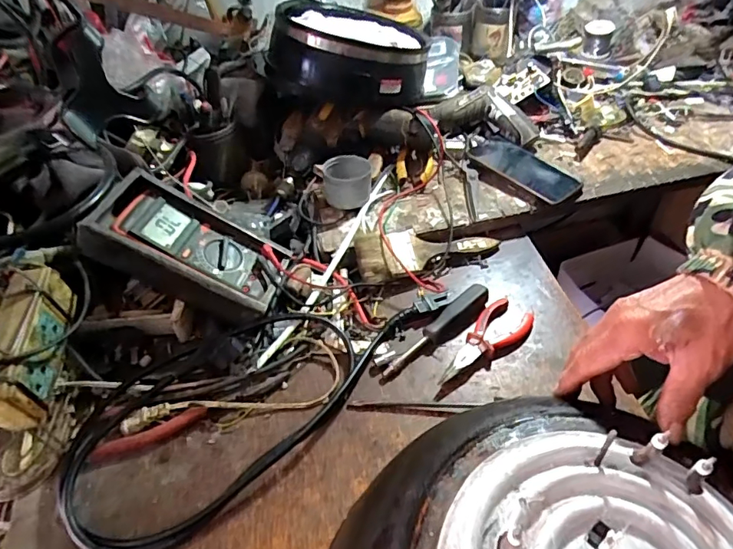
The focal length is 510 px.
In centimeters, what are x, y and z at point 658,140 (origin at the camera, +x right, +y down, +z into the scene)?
(47.9, -22.0, 81.5)

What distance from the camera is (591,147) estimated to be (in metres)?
0.811

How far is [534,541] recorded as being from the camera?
11.31 inches

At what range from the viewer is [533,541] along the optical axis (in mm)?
288

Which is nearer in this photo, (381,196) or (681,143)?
(381,196)

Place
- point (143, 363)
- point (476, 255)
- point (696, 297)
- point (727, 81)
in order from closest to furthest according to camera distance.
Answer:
point (696, 297)
point (143, 363)
point (476, 255)
point (727, 81)

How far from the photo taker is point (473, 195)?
721 mm

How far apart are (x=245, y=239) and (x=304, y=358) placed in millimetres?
168

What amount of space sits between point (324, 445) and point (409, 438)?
0.083 metres

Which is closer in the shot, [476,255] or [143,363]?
[143,363]

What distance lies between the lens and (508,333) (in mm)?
587

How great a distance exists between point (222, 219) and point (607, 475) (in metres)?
0.489

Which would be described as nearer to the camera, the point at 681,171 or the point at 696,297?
the point at 696,297

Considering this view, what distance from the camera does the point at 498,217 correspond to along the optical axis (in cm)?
69.6

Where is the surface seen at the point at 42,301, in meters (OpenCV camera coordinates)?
(-0.281, 0.024, 0.455)

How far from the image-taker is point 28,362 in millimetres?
423

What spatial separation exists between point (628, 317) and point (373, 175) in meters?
0.458

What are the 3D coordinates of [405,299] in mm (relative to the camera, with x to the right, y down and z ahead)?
(50, 31, 636)

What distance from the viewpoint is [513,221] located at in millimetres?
697

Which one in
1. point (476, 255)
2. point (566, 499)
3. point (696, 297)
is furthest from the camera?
point (476, 255)

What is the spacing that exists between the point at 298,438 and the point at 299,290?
190 mm

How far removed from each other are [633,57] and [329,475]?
993mm

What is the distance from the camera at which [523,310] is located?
611mm
